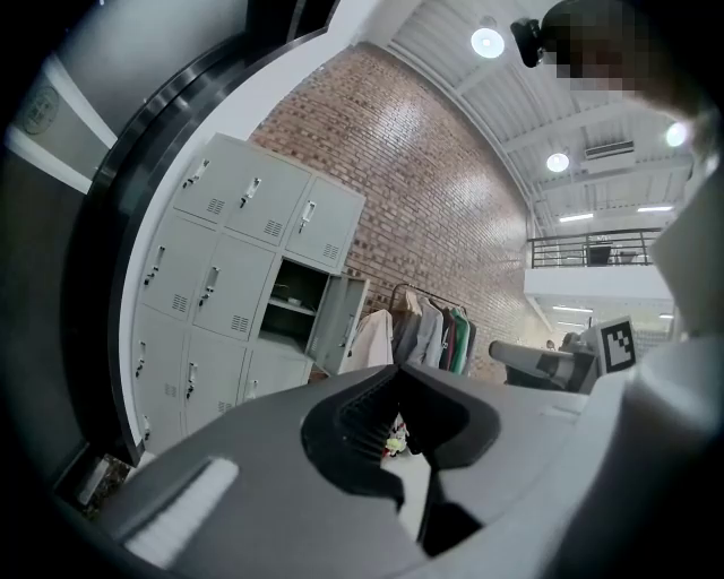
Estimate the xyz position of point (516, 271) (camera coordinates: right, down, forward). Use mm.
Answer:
(2636, -218, 2350)

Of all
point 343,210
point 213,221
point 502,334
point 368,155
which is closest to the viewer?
point 213,221

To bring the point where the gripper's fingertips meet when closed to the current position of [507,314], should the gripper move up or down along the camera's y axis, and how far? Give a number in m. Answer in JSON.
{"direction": "down", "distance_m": 0.447}

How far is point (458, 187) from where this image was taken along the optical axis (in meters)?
1.59

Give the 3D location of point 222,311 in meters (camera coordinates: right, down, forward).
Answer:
(-0.582, 0.112, 0.586)

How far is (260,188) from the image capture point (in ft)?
2.00

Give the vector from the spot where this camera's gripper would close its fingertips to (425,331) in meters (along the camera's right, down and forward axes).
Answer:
(0.424, 0.271, 0.997)

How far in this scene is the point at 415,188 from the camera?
1.36 meters

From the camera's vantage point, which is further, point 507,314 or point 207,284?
point 507,314

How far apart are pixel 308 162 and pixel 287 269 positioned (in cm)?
79.4

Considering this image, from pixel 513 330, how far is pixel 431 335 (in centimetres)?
278.8

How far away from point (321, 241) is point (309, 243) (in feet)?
0.19

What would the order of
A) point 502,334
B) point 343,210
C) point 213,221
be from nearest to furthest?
point 213,221 → point 343,210 → point 502,334

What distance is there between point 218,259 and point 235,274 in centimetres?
9.4

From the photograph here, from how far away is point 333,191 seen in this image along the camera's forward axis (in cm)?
74.9

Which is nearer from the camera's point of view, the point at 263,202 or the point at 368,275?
the point at 263,202

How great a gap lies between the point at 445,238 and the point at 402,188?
2.074 ft

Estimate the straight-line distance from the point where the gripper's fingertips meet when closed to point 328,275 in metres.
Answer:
0.72

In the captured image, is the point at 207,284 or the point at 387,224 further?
the point at 387,224

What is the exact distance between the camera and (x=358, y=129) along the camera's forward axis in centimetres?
111.3

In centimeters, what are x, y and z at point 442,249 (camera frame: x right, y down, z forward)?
(76.5, -33.9, 152.9)

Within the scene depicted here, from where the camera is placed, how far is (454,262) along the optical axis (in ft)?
5.28

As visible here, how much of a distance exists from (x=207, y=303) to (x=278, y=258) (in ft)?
1.18

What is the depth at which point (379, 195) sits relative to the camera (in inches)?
48.51

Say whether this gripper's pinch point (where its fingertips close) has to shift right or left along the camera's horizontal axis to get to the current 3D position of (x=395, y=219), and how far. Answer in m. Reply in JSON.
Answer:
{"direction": "right", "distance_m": 0.250}

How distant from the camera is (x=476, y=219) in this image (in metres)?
1.74

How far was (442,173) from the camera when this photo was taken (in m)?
1.49
